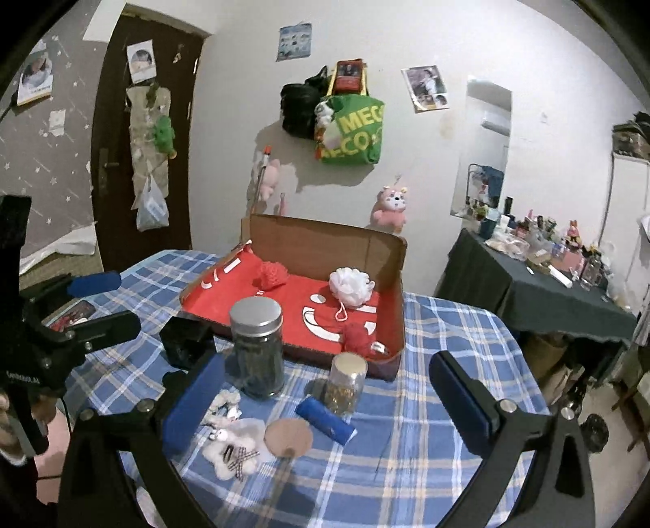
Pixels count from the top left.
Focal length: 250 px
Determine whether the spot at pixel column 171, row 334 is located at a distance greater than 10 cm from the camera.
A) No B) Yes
B) Yes
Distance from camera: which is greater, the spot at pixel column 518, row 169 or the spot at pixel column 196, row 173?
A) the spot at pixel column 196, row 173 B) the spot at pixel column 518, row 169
A) the spot at pixel column 196, row 173
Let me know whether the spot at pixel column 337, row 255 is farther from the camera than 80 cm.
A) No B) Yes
A) No
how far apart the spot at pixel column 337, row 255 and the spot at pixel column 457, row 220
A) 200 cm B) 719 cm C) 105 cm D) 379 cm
C) 105 cm
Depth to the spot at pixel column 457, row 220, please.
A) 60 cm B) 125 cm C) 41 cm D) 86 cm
B) 125 cm
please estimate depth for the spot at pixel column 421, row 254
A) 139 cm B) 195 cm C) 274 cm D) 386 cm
A) 139 cm
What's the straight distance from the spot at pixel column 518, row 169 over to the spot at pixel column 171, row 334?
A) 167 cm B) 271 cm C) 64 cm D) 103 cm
A) 167 cm
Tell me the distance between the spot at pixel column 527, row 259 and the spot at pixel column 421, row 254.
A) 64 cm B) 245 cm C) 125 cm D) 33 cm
A) 64 cm
